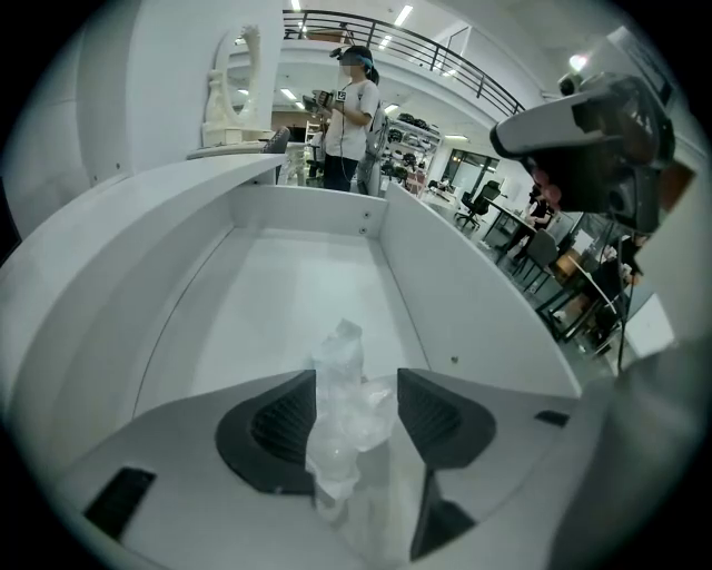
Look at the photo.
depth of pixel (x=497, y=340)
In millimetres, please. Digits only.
96

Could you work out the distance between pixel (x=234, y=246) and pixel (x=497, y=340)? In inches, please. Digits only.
13.7

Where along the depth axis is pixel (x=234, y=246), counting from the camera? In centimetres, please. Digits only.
23.2

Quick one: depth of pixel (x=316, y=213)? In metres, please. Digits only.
0.282

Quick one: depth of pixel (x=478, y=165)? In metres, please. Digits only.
4.178

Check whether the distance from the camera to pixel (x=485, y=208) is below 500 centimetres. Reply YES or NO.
YES.

